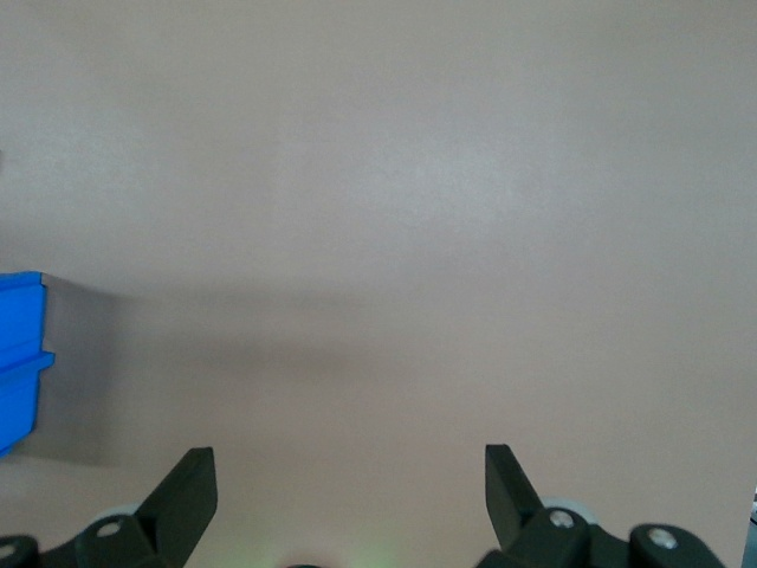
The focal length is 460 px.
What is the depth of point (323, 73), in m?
0.615
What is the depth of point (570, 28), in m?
0.607
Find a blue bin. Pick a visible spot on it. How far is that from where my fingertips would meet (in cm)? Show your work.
Where the fingertips would meet: pixel (351, 452), depth ≈ 16.4 cm
Blue bin: pixel (21, 290), depth ≈ 60.4 cm
Forward = object depth - fingertip depth = 60.4 - 16.4 = 44.0 cm
Right of the fingertips ≈ -46.8 cm
Down from the fingertips ≈ -5.4 cm
Straight-line distance = sqrt(forward^2 + right^2 + down^2) = sqrt(44.0^2 + (-46.8)^2 + (-5.4)^2) = 64.5 cm
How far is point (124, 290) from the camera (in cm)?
65.6
